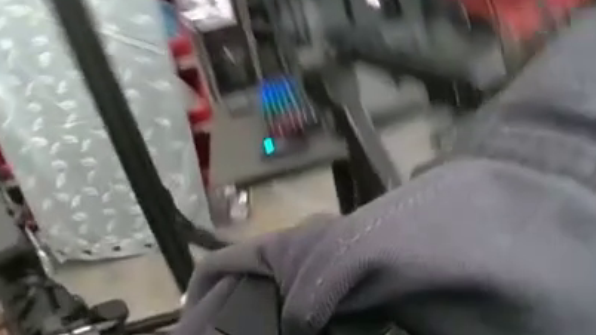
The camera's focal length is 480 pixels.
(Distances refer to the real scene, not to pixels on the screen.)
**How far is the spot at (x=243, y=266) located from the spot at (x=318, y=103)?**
687 mm or so.

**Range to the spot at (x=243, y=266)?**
Roughly 97 mm from the viewpoint.

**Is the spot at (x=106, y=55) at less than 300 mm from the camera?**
Nope

